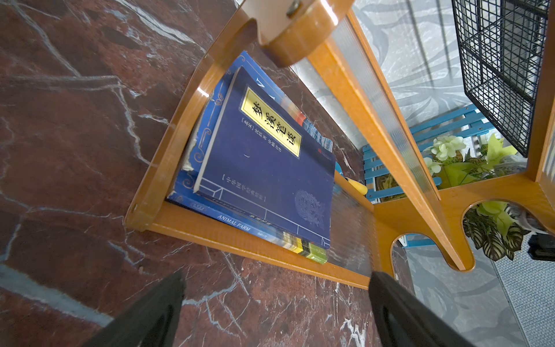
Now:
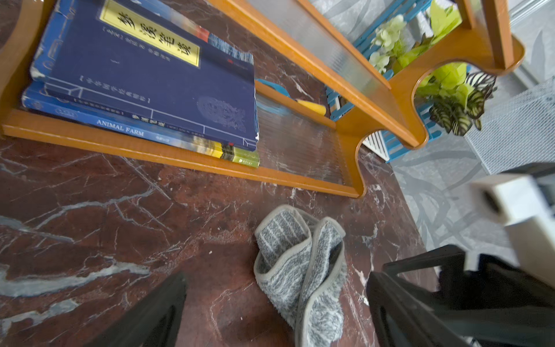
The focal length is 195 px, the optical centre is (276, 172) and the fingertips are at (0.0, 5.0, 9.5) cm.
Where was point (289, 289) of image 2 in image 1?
out of view
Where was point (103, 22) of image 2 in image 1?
[243, 113]
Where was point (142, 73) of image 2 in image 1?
[262, 167]
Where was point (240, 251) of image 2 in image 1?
out of view
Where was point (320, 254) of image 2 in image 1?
out of view
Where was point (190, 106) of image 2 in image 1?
[290, 202]
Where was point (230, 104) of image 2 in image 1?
[316, 198]
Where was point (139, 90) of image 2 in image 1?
[259, 188]
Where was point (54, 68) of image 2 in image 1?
[206, 167]
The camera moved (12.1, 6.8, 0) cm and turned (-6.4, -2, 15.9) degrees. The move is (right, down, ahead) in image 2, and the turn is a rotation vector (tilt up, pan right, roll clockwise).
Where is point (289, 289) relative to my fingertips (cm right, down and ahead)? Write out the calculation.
Match in image 1: out of view, so can't triangulate
Depth by eye: about 21.1 cm
Right of the camera: about 1.4 cm
Down from the camera: about 11.8 cm
Offset = (right, down, depth) - fingertips = (1.4, 11.8, 21.1) - (0.0, 5.0, 9.5) = (1.4, 6.8, 11.6) cm
If I closed now, would that point be between the fingertips? no
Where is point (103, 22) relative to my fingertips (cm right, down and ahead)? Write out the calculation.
Match in image 1: (243, 113)
Lens distortion: small
Corrected for the turn = (243, 113) rotated by (6.4, 2, -15.9) degrees = (230, 100)
Disparity in x = 230 - 103 = 127 px
Pixels from centre = 230 - 276 = -46 px
Depth = (focal length * move right - pixels from centre * move ahead) / disparity = (195 * 12.1 - (-46) * 0) / 127 = (2359.5 - 0) / 127 = 2359.5 / 127 = 18.6 cm
Right of the camera: about -16.6 cm
Down from the camera: about -13.5 cm
Offset = (right, down, depth) - fingertips = (-16.6, -13.5, 18.6) - (0.0, 5.0, 9.5) = (-16.6, -18.5, 9.1) cm
If I closed now, would that point be between the fingertips? no
